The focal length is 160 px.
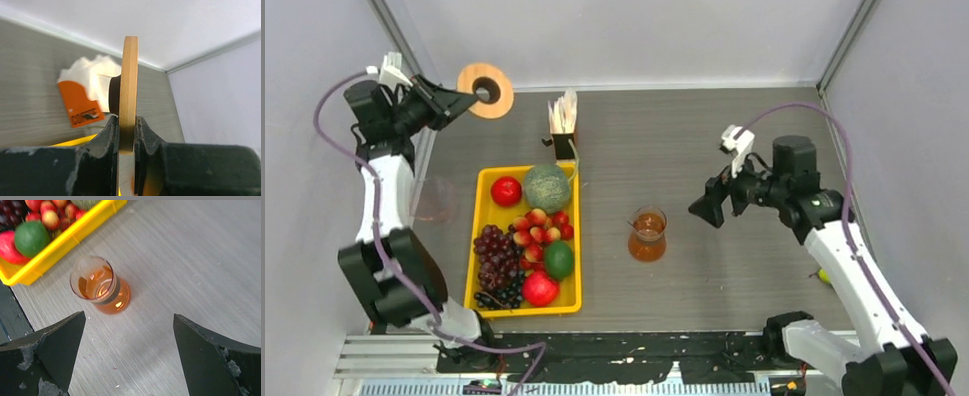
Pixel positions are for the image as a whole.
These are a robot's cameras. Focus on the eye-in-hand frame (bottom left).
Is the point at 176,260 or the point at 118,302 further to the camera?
the point at 176,260

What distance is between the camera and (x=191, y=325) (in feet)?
0.359

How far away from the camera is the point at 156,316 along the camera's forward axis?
0.349 m

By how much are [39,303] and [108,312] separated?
0.184m

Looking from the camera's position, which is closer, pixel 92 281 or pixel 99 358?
pixel 92 281

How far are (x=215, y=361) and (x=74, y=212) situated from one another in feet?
1.444

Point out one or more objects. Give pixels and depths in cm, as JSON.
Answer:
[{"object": "tray", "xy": [69, 238], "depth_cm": 37.2}]

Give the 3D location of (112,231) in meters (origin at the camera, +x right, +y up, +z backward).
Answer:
(-0.047, 0.170, -0.409)

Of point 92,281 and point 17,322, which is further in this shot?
point 17,322

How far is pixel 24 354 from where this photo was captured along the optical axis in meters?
0.067

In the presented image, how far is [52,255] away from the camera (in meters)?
0.378

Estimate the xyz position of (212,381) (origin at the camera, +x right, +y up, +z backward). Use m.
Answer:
(0.041, -0.042, -0.079)

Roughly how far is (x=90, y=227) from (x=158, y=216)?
172 millimetres

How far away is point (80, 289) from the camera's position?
25.5cm

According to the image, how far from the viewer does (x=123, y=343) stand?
0.347 meters

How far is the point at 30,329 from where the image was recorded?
384 mm

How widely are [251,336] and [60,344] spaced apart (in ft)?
1.182

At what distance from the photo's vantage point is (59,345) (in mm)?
100
